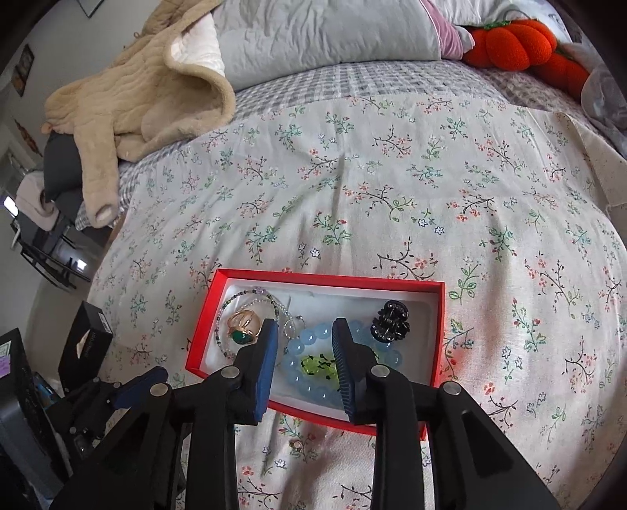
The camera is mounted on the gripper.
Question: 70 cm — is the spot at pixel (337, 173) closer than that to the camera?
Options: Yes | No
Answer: Yes

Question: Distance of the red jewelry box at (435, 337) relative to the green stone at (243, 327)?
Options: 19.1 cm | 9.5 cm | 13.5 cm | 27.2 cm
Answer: 13.5 cm

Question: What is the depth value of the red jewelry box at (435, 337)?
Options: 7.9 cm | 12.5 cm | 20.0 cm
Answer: 12.5 cm

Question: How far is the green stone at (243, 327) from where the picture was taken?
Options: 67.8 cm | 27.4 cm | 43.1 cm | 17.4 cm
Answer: 17.4 cm

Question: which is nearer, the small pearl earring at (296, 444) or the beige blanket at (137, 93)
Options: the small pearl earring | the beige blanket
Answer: the small pearl earring

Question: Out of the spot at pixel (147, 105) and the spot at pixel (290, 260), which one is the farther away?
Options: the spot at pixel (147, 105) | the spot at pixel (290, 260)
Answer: the spot at pixel (147, 105)

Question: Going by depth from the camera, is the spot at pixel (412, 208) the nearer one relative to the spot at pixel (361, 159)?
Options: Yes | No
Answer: Yes

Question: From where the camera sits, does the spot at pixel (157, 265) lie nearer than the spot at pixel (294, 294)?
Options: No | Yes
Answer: No

